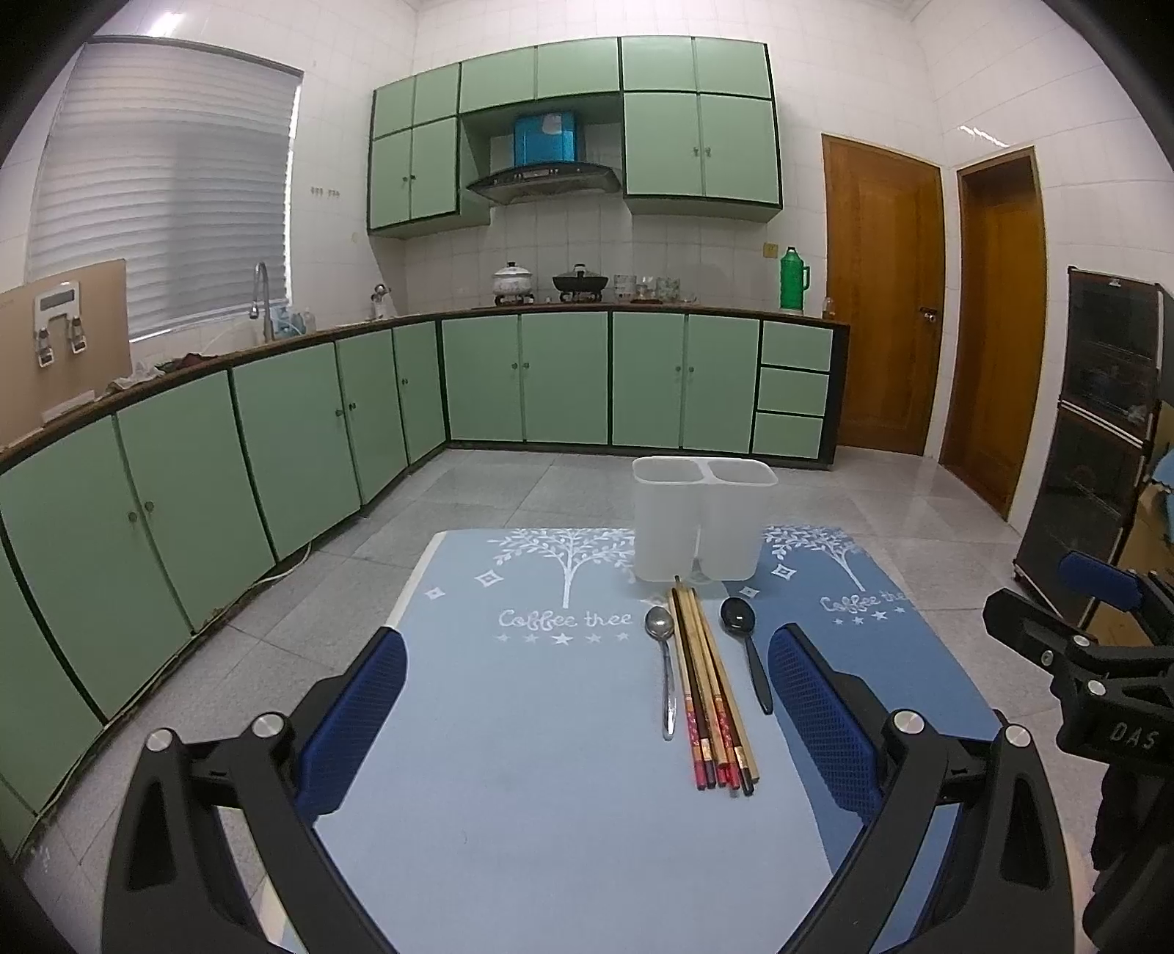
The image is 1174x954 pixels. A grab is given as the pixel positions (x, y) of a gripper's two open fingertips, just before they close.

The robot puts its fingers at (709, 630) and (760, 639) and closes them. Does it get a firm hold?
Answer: No

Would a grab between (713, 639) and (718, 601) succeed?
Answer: No

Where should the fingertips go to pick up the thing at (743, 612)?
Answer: [[709, 615], [763, 626]]

